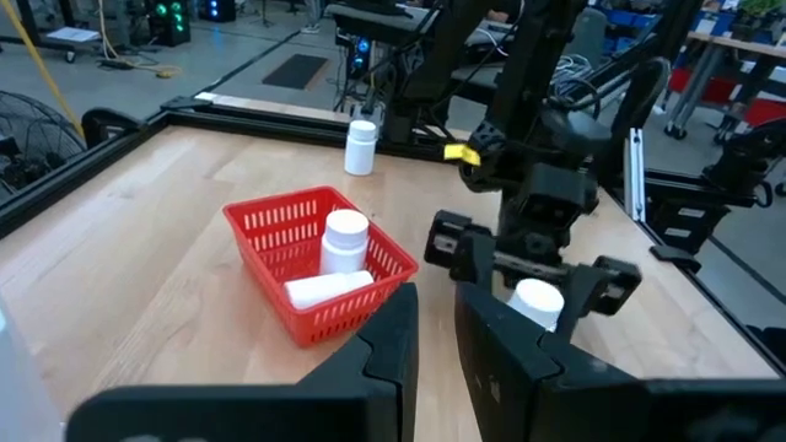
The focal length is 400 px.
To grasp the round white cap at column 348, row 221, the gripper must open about 3.5 cm.
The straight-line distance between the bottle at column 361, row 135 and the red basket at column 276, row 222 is 22.0 cm.
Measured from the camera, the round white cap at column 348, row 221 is 34.6 cm away.
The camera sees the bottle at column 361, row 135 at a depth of 55.4 cm.
